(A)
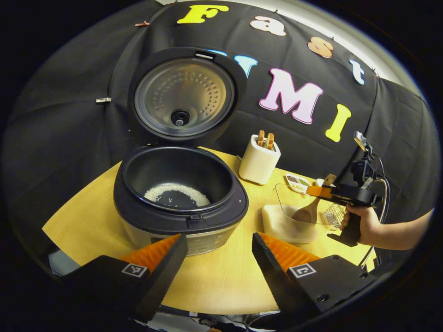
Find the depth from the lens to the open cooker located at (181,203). around 30 centimetres
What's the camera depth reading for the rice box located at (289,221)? around 28 centimetres
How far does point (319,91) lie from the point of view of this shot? around 64 centimetres
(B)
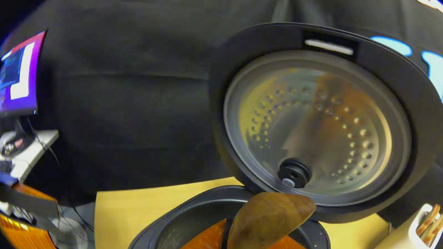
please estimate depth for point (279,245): around 8 centimetres
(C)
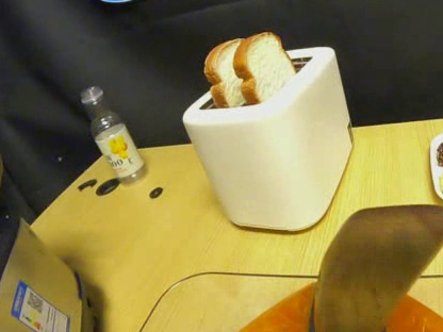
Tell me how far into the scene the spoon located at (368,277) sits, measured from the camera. around 8 centimetres
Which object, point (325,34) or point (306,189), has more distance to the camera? point (325,34)
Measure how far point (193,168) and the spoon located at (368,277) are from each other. around 51 centimetres
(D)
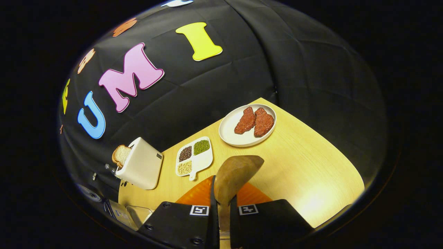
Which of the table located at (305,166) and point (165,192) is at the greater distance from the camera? point (165,192)
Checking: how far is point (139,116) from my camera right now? around 47 centimetres
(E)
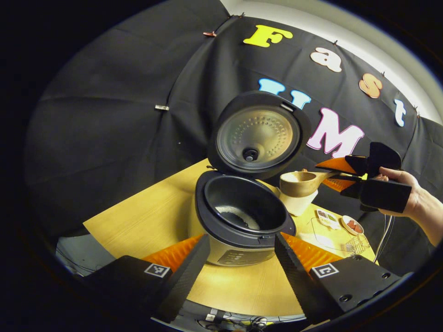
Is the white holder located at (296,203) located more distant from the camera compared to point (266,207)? yes
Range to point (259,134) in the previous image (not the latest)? around 30 centimetres
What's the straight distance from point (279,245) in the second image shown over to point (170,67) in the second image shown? around 86 centimetres
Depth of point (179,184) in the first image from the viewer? around 35 centimetres
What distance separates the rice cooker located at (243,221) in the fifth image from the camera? around 37 centimetres
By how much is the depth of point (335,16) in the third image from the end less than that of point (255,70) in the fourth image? 8 centimetres
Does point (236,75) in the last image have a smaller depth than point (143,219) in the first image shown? no
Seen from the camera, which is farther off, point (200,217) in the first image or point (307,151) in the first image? point (307,151) in the first image
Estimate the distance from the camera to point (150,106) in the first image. around 25 centimetres
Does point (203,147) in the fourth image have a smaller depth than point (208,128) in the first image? no
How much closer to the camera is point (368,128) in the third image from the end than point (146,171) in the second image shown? 45 centimetres
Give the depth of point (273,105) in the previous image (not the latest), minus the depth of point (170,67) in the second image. -39 centimetres
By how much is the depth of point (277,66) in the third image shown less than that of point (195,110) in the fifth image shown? 49 centimetres
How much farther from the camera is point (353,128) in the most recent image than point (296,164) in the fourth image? 42 centimetres
